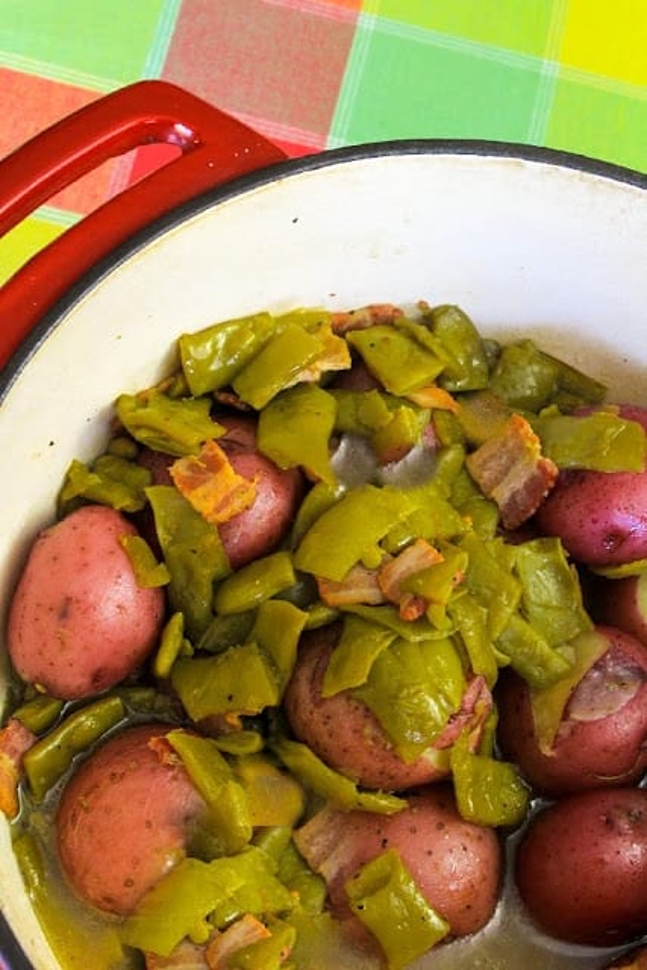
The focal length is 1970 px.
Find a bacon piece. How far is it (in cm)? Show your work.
Location: (512, 472)
Edges: (508, 419), (520, 523)
Apparent size = sqrt((520 - 508)^2 + (523 - 419)^2) = 105 px
Real size ≈ 3.0 cm
Distance from the camera = focal length * real size / apparent size = 1970 * 3.0 / 105 = 56.3 cm
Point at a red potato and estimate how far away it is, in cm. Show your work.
Location: (420, 849)
Edges: (297, 829), (500, 873)
Apparent size = sqrt((500 - 297)^2 + (873 - 829)^2) = 208 px
Real size ≈ 5.5 cm
Distance from the camera = focal length * real size / apparent size = 1970 * 5.5 / 208 = 52.1 cm
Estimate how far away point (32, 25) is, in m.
0.669
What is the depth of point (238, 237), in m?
0.532
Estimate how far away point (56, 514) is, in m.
0.543
